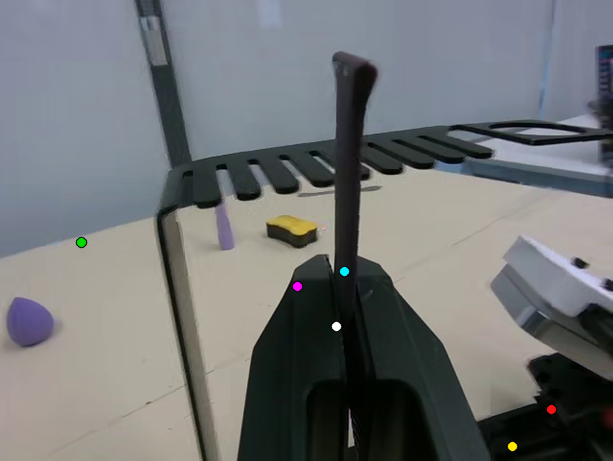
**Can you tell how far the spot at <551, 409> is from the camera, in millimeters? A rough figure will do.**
163

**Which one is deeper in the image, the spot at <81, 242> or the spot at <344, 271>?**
spot at <81, 242>

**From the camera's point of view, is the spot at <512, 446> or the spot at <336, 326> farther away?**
spot at <512, 446>

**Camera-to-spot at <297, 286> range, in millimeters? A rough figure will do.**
75

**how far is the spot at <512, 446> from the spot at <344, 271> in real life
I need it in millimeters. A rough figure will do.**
153

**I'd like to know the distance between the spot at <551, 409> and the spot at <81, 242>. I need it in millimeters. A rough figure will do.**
589

